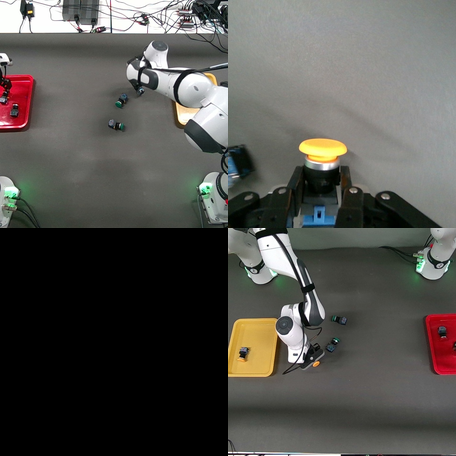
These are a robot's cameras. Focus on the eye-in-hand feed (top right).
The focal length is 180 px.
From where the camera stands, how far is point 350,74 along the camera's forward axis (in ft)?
0.615

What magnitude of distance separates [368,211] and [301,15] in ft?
0.615

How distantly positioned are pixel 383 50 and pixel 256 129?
6.17 inches

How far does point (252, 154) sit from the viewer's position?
195 mm

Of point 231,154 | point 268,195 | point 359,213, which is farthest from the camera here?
point 231,154

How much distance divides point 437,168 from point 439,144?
2.4cm

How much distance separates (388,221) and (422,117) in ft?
0.375

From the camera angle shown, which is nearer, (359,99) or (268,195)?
(268,195)

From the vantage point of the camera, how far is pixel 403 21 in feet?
0.602

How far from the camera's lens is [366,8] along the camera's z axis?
0.605ft

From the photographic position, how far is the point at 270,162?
19.4 centimetres

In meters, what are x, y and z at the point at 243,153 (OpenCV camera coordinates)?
(-0.104, 0.042, 0.187)

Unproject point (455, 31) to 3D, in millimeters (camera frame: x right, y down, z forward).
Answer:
(108, -79, 182)

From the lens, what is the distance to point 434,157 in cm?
18.7

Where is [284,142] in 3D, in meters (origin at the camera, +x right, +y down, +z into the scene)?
(-0.061, 0.031, 0.193)

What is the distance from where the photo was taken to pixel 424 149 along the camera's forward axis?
7.38 inches

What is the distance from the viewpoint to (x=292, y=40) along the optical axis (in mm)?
188

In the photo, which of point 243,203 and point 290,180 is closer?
point 243,203

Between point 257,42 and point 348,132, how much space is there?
0.136 metres

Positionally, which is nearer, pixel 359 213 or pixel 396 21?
pixel 359 213

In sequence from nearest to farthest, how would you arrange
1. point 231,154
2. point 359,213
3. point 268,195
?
point 359,213, point 268,195, point 231,154

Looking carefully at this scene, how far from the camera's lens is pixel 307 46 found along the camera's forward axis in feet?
0.617

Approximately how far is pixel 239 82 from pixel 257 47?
0.042 meters
